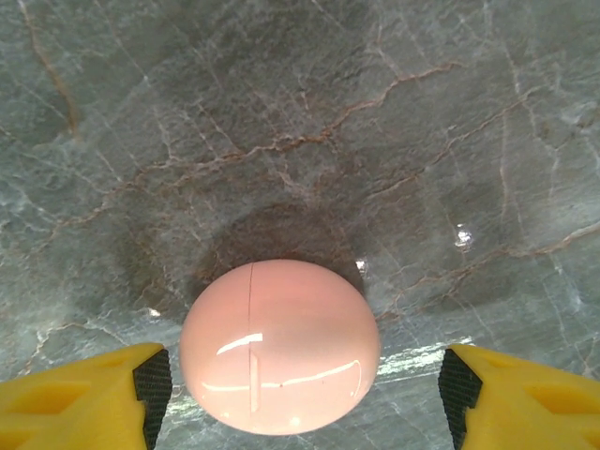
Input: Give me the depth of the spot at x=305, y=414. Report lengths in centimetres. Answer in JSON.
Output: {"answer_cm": 8.4}
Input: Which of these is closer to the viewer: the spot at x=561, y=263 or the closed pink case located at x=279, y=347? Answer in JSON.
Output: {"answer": "closed pink case located at x=279, y=347"}
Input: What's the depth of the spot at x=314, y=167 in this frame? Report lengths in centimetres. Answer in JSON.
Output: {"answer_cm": 8.4}
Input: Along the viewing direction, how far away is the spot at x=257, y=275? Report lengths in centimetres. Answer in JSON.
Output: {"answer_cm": 8.5}
